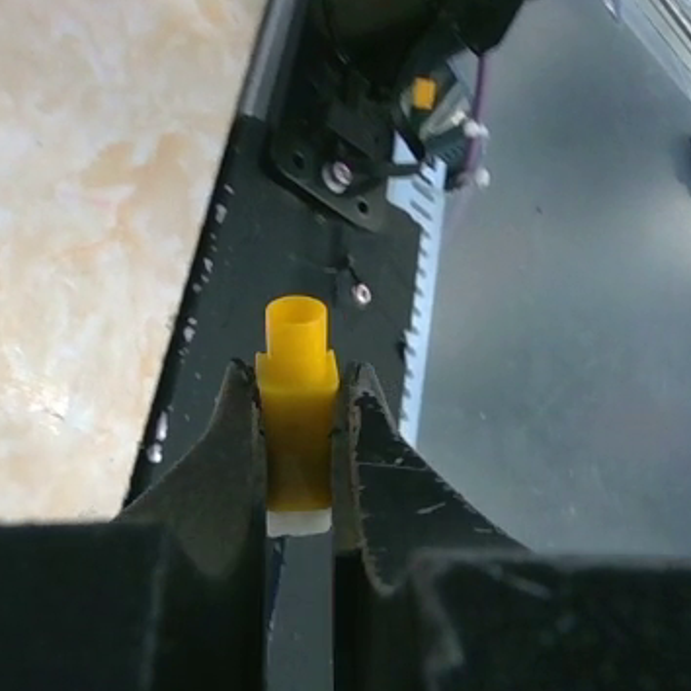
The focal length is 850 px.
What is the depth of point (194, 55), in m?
0.349
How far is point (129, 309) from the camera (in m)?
0.297
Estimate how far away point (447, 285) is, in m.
0.427
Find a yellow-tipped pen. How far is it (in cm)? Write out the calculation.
Location: (295, 336)
Edge pixels: (262, 418), (334, 412)
Size in pixels = √((334 - 262)² + (418 - 412)²) = 72 px
Real size ≈ 1.0 cm
Distance from the camera = focal length · real size / size in pixels = 850 · 1.0 / 72 = 11.8 cm
